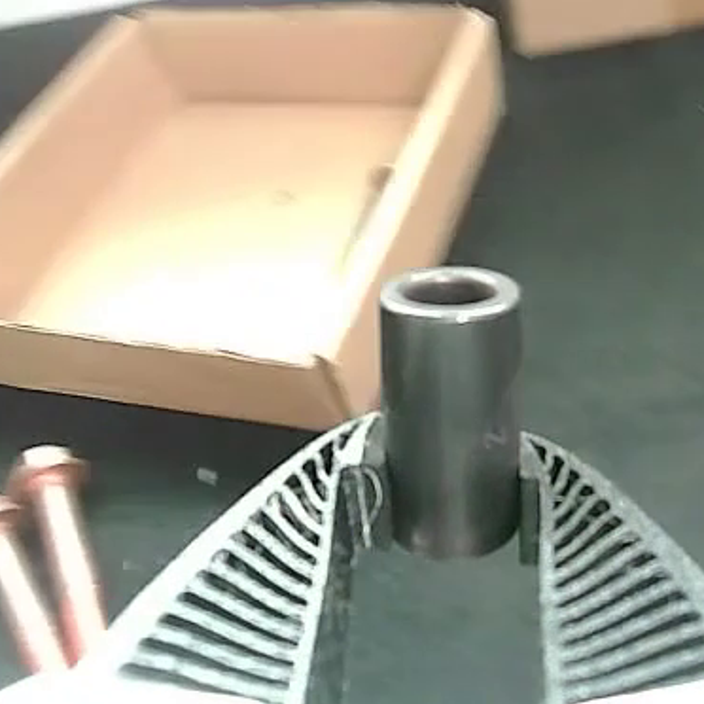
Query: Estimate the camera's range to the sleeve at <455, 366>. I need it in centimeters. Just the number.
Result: 11.2
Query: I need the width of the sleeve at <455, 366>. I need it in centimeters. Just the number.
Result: 1.8
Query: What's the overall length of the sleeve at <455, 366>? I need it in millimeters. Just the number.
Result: 41
